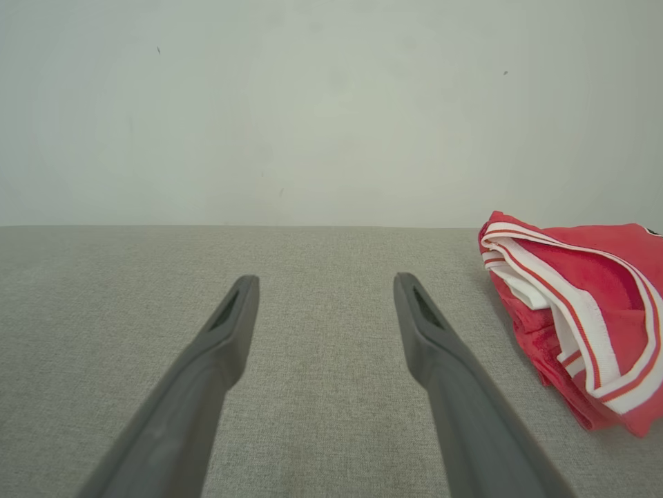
**Of the two, the spot at pixel column 565, row 335 and the spot at pixel column 599, row 204, which is closest to the camera?
A. the spot at pixel column 599, row 204
B. the spot at pixel column 565, row 335**
B.

**how far apart the spot at pixel column 599, row 204 and the spot at pixel column 103, row 159
A. 167.4 cm
B. 95.7 cm**
B.

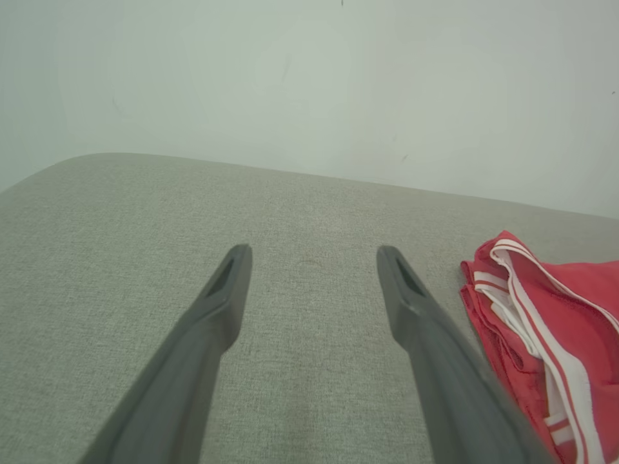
**Of the two, the spot at pixel column 345, row 67 and the spot at pixel column 501, row 214, which is closest to the camera?
A. the spot at pixel column 501, row 214
B. the spot at pixel column 345, row 67**
A.

**how far apart the spot at pixel column 274, row 348 and the spot at pixel column 582, row 337
A. 37.6 cm
B. 22.3 cm
C. 63.3 cm
D. 13.3 cm**
B.

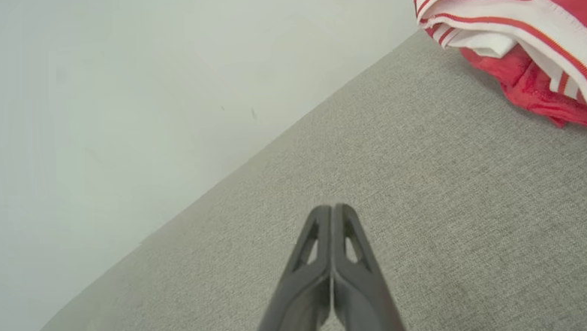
**Of the two, the spot at pixel column 374, row 19 and the spot at pixel column 561, row 244, which is closest to the camera?
A. the spot at pixel column 561, row 244
B. the spot at pixel column 374, row 19**
A.

**how far apart the spot at pixel column 542, row 178 and the spot at pixel column 80, row 159
A. 73.4 cm
B. 22.8 cm
C. 12.7 cm
D. 40.9 cm**
A.

